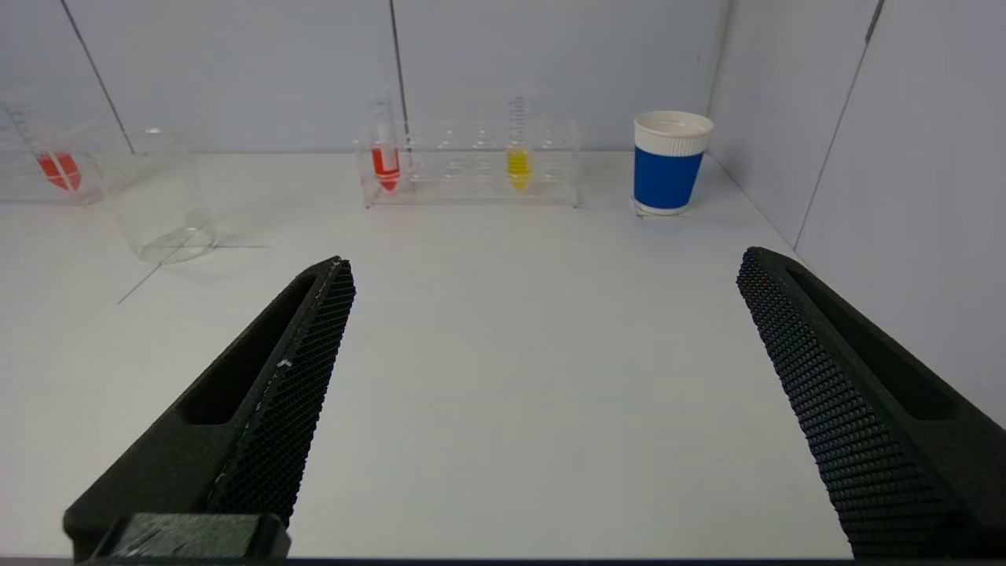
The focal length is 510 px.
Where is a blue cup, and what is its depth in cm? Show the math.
Pixel: (672, 132)
Opposite edges: (671, 214), (674, 112)
Size in the image = sqrt((674 - 671)**2 + (214 - 112)**2) = 102 px
Real size ~ 11.0 cm
Depth = focal length * real size / size in the image = 510 * 11.0 / 102 = 55.0 cm
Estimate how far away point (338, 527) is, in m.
0.260
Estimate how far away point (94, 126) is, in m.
0.701
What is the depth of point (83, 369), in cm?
36.0
